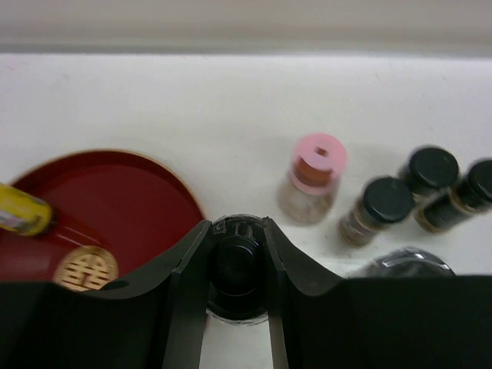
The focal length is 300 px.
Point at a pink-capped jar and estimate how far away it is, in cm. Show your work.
Position in the image: (310, 186)
Endpoints: (290, 169), (337, 187)
Span in pixels = sqrt((337 - 290)^2 + (187 - 169)^2) = 50 px
True span: about 4.7 cm
Distance from the camera = focal length * true span / span in pixels = 300 * 4.7 / 50 = 28.2 cm
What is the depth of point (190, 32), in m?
0.465
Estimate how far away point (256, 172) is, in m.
0.375
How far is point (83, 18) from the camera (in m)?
0.462
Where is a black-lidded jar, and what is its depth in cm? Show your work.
Position in the image: (385, 203)
Endpoints: (360, 197), (388, 226)
Span in pixels = sqrt((388 - 360)^2 + (226 - 197)^2) = 40 px
True span: about 3.1 cm
Distance from the camera = focal length * true span / span in pixels = 300 * 3.1 / 40 = 23.2 cm
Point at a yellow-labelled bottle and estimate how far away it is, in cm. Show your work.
Position in the image: (26, 215)
Endpoints: (14, 231), (28, 194)
Span in pixels = sqrt((28 - 14)^2 + (231 - 194)^2) = 40 px
True span: about 4.2 cm
Distance from the camera = focal length * true span / span in pixels = 300 * 4.2 / 40 = 31.5 cm
